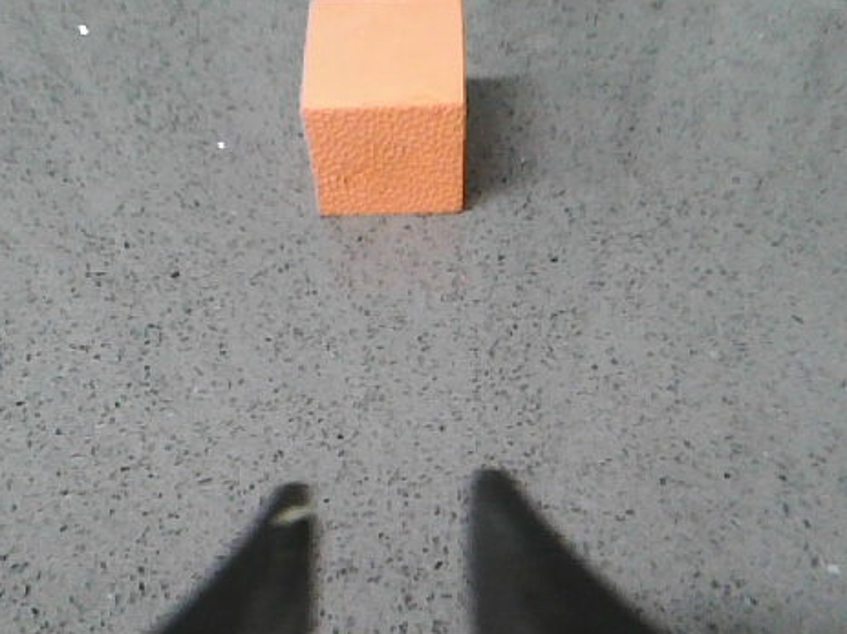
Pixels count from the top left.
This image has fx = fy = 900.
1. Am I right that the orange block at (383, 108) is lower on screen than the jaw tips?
no
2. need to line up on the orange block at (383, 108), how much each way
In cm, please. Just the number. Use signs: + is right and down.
[-0.6, -2.2]
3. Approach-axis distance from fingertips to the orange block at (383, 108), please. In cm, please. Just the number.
22.6
